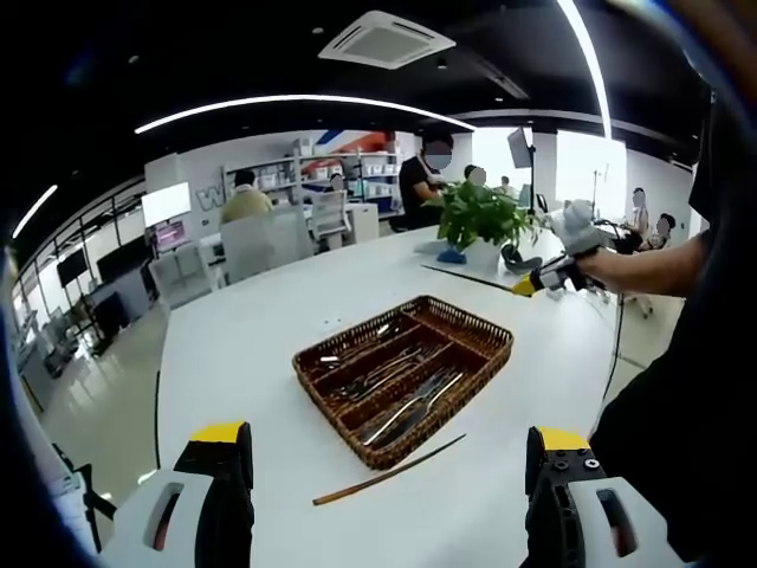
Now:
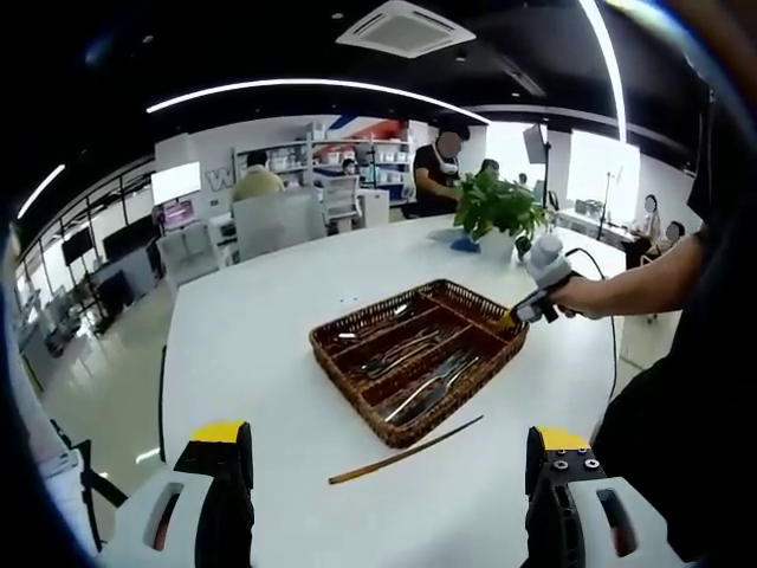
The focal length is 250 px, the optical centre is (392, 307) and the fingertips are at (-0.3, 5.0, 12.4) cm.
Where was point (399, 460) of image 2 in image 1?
[380, 482]
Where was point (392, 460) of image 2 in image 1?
[373, 482]
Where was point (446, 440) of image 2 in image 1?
[427, 461]
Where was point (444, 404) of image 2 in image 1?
[422, 425]
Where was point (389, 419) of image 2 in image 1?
[370, 442]
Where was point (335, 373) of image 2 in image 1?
[316, 397]
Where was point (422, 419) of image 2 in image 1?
[400, 442]
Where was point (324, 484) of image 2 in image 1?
[309, 505]
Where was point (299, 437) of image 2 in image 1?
[285, 460]
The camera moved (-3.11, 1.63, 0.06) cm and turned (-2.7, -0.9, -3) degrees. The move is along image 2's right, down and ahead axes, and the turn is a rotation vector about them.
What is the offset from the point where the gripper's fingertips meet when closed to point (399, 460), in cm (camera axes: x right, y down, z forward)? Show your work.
Match in image 1: (380, 482)
Lens distortion: too large to triangulate
Depth ≈ 27.5 cm
Right of the camera ≈ 0.9 cm
Down from the camera ≈ 19.6 cm
Offset = (right, down, depth) − fingertips = (0.9, 19.6, 27.5) − (-0.3, 5.0, 12.4) = (1.2, 14.6, 15.1) cm
Between the fingers? no
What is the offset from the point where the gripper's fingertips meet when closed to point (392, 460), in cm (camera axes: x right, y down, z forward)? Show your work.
Match in image 1: (373, 482)
Lens distortion: too large to triangulate
Depth ≈ 27.4 cm
Right of the camera ≈ -0.1 cm
Down from the camera ≈ 19.5 cm
Offset = (right, down, depth) − fingertips = (-0.1, 19.5, 27.4) − (-0.3, 5.0, 12.4) = (0.2, 14.5, 15.0) cm
Between the fingers? no
